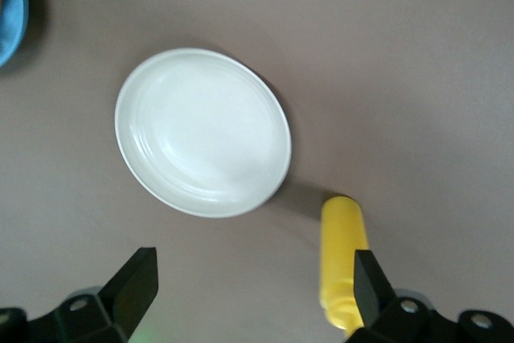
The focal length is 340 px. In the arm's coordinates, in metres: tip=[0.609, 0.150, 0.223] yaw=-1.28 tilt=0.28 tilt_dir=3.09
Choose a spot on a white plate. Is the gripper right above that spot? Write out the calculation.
White plate: at (204, 133)
Spot straight below the gripper: (287, 119)
Error right in the image ≈ -0.097 m
Error up in the image ≈ -0.025 m
Image right, in the arm's axes = (cos(yaw), sin(yaw)) = (cos(-1.28), sin(-1.28)) = (0.287, -0.958)
Image up, in the arm's axes = (-sin(yaw), cos(yaw)) = (0.958, 0.287)
Move = error right × image right + error up × image up = -0.097 × (0.287, -0.958) + (-0.025) × (0.958, 0.287) = (-0.052, 0.086) m
Goal = tip + move = (0.609, 0.150) + (-0.052, 0.086) = (0.557, 0.236) m
Length of the move = √((-0.052)² + 0.086²) = 0.100 m
Lined up (within 0.02 m)? 0.100 ≥ 0.02, so no
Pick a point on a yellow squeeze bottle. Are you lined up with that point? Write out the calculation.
Yellow squeeze bottle: at (343, 233)
Spot straight below the gripper: (287, 119)
Error right in the image ≈ 0.062 m
Error up in the image ≈ -0.108 m
Image right, in the arm's axes = (cos(yaw), sin(yaw)) = (cos(-1.28), sin(-1.28)) = (0.287, -0.958)
Image up, in the arm's axes = (-sin(yaw), cos(yaw)) = (0.958, 0.287)
Move = error right × image right + error up × image up = 0.062 × (0.287, -0.958) + (-0.108) × (0.958, 0.287) = (-0.086, -0.090) m
Goal = tip + move = (0.609, 0.150) + (-0.086, -0.090) = (0.523, 0.060) m
Length of the move = √((-0.086)² + (-0.090)²) = 0.124 m
Lined up (within 0.02 m)? 0.124 ≥ 0.02, so no
